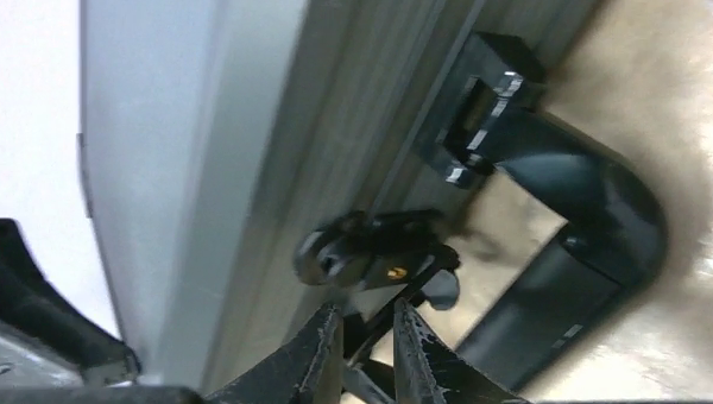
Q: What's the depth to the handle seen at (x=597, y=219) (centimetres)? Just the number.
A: 12.3
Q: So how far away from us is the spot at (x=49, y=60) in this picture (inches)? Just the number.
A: 21.5
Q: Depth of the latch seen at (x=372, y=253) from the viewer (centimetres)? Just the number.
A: 15.7
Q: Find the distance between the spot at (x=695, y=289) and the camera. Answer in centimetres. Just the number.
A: 12.6
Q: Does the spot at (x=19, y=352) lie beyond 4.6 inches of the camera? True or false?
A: true
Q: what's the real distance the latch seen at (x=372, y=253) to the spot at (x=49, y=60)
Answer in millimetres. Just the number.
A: 531
